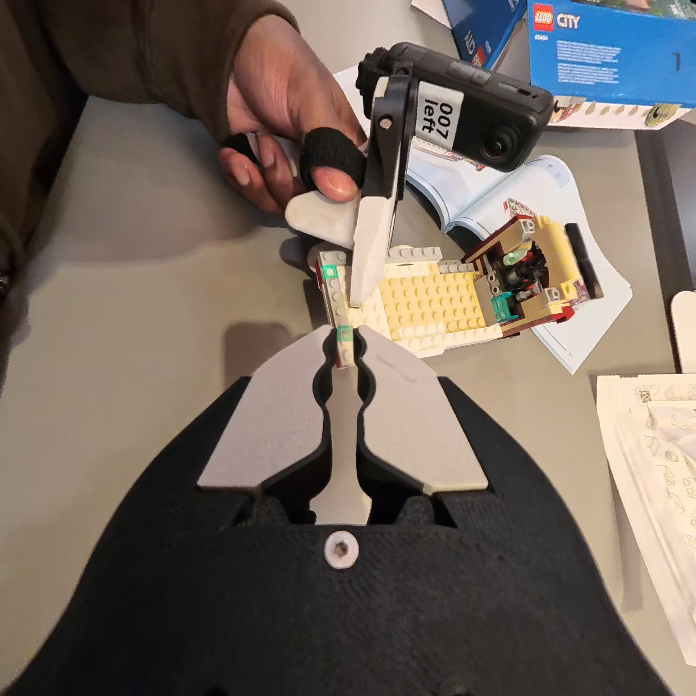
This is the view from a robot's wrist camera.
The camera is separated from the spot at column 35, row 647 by 16 centimetres.
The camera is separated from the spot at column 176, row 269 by 22 centimetres.
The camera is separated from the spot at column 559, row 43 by 26 centimetres.
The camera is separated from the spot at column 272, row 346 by 22 centimetres.
